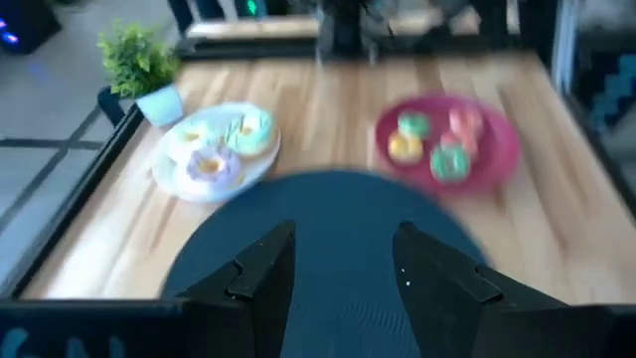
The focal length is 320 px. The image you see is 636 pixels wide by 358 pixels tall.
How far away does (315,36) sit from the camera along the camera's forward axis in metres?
0.712

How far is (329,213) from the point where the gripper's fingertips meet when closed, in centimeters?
32.1

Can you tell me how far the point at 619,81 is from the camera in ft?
2.180

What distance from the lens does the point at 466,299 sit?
0.209ft

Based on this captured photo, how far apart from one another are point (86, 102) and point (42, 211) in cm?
95.7

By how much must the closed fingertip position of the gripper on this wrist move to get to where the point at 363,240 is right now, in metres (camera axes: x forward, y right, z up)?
(0.291, 0.043, -0.053)

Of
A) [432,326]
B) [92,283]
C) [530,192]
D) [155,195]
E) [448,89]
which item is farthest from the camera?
[448,89]

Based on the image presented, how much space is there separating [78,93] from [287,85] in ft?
8.021

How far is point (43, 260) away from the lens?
0.414m

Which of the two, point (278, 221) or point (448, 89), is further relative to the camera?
point (448, 89)

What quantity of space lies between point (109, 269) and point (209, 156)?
0.627 ft

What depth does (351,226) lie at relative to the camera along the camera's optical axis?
1.359 ft

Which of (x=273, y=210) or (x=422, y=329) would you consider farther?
(x=273, y=210)

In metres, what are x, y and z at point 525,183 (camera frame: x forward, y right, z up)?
(0.437, 0.280, -0.002)

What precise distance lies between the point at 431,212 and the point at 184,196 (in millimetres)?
341

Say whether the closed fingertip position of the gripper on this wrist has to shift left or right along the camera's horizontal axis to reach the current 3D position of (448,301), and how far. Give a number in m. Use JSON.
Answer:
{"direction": "right", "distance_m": 0.018}

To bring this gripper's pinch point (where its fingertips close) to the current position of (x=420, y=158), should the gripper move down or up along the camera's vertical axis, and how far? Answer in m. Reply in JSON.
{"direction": "up", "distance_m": 0.054}

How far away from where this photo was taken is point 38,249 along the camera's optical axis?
0.412 metres

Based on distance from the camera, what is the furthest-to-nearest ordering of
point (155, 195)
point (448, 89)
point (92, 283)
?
point (448, 89) → point (155, 195) → point (92, 283)

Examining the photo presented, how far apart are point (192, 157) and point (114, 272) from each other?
17.6 centimetres

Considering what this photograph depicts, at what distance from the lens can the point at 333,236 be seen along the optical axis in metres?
0.407

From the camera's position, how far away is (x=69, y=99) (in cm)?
228.5

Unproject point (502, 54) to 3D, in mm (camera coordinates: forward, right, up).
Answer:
(640, 365, 257)

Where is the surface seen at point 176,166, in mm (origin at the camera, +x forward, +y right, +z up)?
(500, -224, 25)

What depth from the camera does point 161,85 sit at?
0.521 metres

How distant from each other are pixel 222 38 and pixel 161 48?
0.287 meters

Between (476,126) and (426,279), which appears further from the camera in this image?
(476,126)
